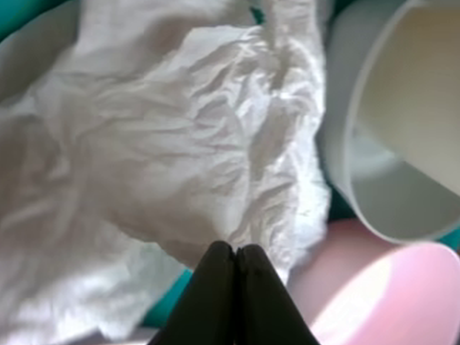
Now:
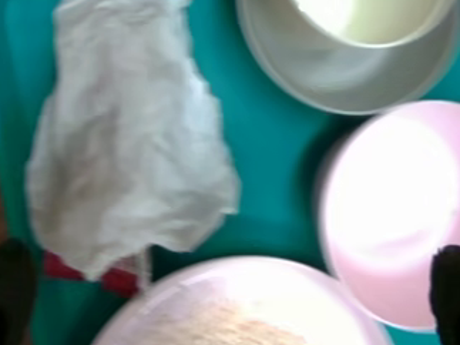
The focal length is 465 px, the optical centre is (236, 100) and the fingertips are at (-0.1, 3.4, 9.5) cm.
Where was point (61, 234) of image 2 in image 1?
out of view
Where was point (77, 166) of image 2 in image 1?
[29, 180]
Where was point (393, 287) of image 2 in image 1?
out of view
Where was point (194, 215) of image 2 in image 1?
[146, 286]
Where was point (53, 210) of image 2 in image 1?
out of view
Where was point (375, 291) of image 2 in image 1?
out of view
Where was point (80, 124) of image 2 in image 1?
[59, 122]
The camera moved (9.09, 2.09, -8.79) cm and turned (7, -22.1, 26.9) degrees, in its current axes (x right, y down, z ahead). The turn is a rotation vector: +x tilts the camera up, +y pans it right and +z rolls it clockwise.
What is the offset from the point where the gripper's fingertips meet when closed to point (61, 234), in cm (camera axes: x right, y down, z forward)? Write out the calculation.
Same point in image 1: out of view, so can't triangulate
Estimated depth ≈ 22.6 cm
Right of the camera = (x - centre x) · depth / focal length = (61 - 236) · 22.6 / 465 = -8.5 cm
Down from the camera = (y - centre y) · depth / focal length = (234 - 100) · 22.6 / 465 = 6.5 cm
From the fingertips = (right, down, depth) - fingertips = (-8.5, 6.5, 22.6) - (-0.1, 3.4, 9.5) = (-8.4, 3.1, 13.1) cm
If I closed now, would that point be between the fingertips? no
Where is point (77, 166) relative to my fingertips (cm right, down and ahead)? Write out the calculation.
Same point in image 1: (29, 180)
Lens distortion: small
With the camera's turn undone = (29, 180) rotated by (-7, 22.1, -26.9) degrees = (279, 273)
Parallax in x = 279 - 77 = 202 px
Pixels from centre = 279 - 236 = 43 px
Depth = (focal length · move right - pixels from centre · move ahead) / parallax = (465 · 9.09 - 43 · (-8.79)) / 202 = (4226.85 - (-377.97)) / 202 = 4604.82 / 202 = 22.8 cm
Right of the camera = (x - centre x) · depth / focal length = (77 - 236) · 22.8 / 465 = -7.8 cm
Down from the camera = (y - centre y) · depth / focal length = (166 - 100) · 22.8 / 465 = 3.2 cm
From the fingertips = (right, down, depth) - fingertips = (-7.8, 3.2, 22.8) - (-0.1, 3.4, 9.5) = (-7.7, -0.2, 13.3) cm
If I closed now, would that point be between the fingertips? no
